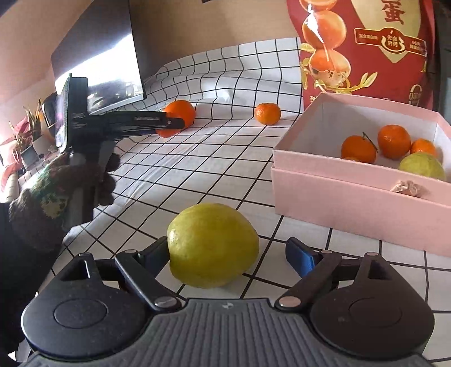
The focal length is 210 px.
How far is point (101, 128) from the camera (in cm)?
18.6
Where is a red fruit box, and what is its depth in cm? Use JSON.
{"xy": [320, 187], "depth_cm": 14.6}
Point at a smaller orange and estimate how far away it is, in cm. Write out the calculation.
Pixel: (268, 113)
Edges: (254, 114), (281, 114)
Size in pixels = 281 - 254 = 27 px
Physical size ≈ 4.8 cm
Depth = focal length × physical size / size in pixels = 210 × 4.8 / 27 = 37.3 cm
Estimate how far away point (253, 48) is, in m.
0.39
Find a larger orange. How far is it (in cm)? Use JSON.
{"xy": [393, 138], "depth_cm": 19.2}
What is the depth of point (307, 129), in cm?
21.8
